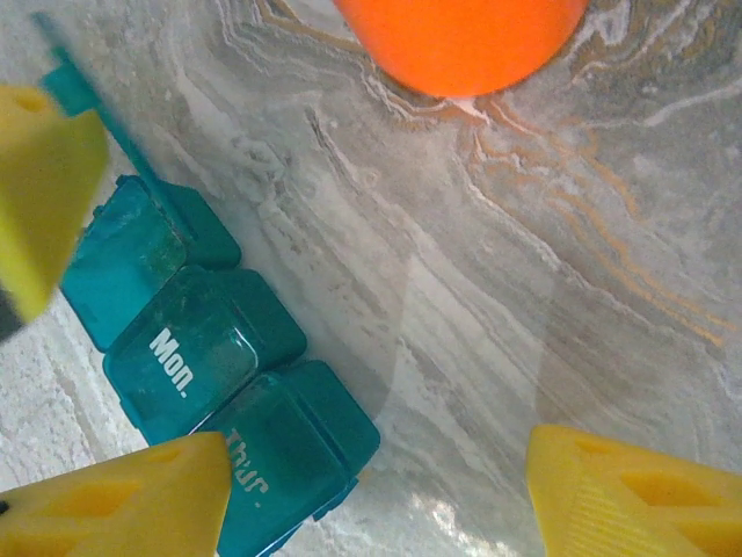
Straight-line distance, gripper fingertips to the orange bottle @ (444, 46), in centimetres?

The orange bottle @ (444, 46) is located 7.9cm from the end effector's fingertips.

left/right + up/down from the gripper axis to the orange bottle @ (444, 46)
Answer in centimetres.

Aligning the claw with the orange bottle @ (444, 46) in the end effector's frame takes 1.2cm to the right and 7.5cm up.

